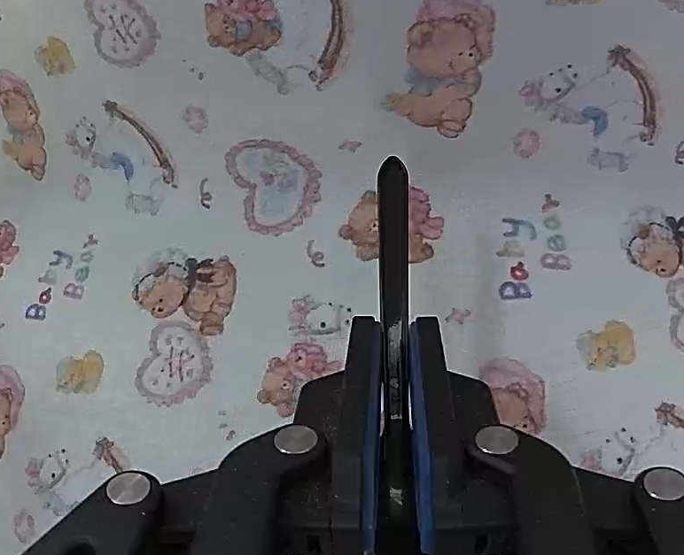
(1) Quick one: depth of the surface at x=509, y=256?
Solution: 16.9 cm
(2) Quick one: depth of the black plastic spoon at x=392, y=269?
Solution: 13.2 cm
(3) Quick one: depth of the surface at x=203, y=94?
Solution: 16.2 cm
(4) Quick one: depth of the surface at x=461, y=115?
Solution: 15.3 cm
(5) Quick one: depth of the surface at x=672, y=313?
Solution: 15.0 cm
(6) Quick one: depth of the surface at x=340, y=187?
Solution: 18.1 cm
